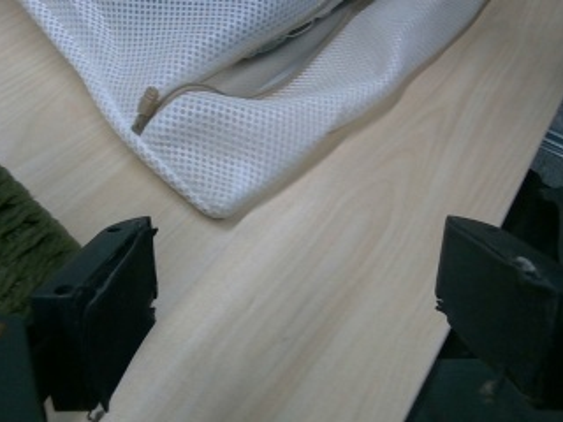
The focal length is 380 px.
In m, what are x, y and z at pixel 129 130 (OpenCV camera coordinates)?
(-0.088, -0.046, 0.217)

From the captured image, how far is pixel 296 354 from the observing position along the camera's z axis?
17.1cm

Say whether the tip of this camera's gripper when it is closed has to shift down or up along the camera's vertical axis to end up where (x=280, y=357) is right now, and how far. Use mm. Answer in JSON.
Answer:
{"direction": "down", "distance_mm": 58}

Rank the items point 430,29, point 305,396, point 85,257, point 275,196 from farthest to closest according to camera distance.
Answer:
point 430,29 > point 275,196 > point 305,396 > point 85,257

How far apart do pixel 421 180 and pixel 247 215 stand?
0.10 meters

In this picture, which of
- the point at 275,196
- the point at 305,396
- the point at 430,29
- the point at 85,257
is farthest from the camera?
the point at 430,29

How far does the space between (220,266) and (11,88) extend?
0.645 ft

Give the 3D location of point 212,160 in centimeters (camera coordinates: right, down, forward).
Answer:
(-3.8, -2.7, 20.8)

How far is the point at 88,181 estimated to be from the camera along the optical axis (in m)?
0.21

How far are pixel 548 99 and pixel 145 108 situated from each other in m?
0.27

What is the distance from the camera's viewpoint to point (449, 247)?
9.3cm

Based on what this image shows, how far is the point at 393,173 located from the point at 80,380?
19.7 centimetres

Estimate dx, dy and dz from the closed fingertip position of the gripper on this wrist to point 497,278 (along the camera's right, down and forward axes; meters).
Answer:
(0.038, 0.006, -0.036)

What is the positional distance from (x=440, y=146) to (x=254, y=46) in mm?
132

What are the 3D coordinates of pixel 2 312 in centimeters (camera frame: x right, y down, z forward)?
(-10.5, 3.8, 13.9)

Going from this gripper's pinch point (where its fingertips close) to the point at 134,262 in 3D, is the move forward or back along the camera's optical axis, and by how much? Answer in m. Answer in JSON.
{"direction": "back", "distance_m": 0.029}

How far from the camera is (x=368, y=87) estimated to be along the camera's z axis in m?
0.24

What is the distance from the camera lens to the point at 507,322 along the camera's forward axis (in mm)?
76

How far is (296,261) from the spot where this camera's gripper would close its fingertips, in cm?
8.2

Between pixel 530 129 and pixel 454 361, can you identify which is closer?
pixel 454 361

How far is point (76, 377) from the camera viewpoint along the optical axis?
66 millimetres

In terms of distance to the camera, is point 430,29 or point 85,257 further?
point 430,29

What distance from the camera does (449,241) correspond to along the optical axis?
0.09 meters

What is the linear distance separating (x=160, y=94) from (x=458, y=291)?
0.611 ft

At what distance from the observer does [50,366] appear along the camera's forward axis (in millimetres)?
65

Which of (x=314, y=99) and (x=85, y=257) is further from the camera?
(x=314, y=99)

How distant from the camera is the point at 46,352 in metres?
0.06
